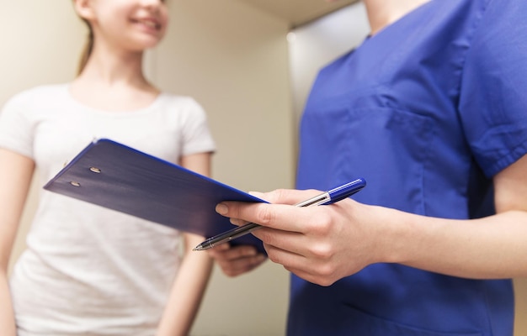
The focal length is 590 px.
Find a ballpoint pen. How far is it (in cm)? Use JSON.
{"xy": [311, 202], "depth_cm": 47.4}
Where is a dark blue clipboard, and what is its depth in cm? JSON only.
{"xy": [148, 189], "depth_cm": 50.6}
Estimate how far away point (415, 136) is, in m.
0.600
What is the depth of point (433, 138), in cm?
59.8
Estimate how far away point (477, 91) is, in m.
0.558
